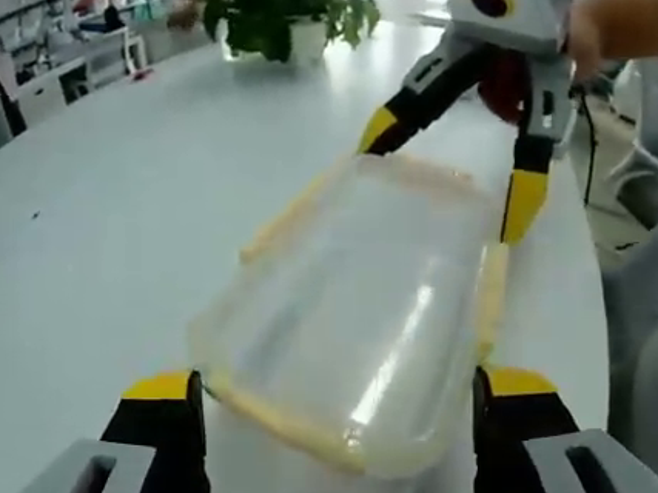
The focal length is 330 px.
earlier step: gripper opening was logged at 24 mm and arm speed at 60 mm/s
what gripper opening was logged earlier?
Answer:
24 mm
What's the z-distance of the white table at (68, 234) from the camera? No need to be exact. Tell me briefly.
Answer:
Approximately 0.27 m.
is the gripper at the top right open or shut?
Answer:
open, with its fingers spread apart
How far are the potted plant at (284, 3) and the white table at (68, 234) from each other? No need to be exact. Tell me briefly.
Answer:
Looks like 0.53 m.
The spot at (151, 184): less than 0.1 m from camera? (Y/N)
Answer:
N
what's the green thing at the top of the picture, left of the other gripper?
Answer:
a leafy plant
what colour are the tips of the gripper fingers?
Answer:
the fingertips are yellow.
